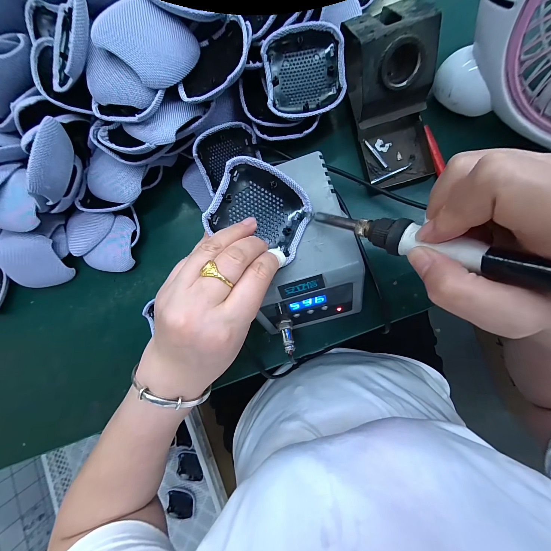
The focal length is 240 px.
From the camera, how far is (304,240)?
8.50 inches

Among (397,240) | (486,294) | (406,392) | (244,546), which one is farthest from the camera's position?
(406,392)

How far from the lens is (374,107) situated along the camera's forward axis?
0.833 feet

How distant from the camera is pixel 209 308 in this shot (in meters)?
0.148

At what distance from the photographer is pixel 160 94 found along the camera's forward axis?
22.9cm

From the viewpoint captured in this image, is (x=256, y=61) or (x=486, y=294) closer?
(x=486, y=294)

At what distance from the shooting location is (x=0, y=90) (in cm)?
25.9

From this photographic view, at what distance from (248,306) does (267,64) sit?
254 mm

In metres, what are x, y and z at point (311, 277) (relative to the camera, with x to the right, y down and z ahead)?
(0.031, 0.002, 0.212)

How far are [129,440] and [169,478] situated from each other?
612 mm

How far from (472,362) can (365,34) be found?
497 mm

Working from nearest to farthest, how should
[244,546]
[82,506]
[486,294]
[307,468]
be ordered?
[486,294]
[244,546]
[307,468]
[82,506]

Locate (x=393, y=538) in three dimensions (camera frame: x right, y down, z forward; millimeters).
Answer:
(73, 163, 150)

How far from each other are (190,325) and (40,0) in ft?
1.268

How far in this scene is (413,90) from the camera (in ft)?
0.783

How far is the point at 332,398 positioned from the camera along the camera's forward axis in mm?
319

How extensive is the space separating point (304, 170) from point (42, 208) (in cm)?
31.6

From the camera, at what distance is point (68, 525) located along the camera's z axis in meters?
0.224

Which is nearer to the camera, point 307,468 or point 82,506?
point 307,468

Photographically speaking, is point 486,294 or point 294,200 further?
point 294,200

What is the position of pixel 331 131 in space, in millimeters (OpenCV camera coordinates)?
(72, -187, 314)

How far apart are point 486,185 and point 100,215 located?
38.3 cm

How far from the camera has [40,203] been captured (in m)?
0.284
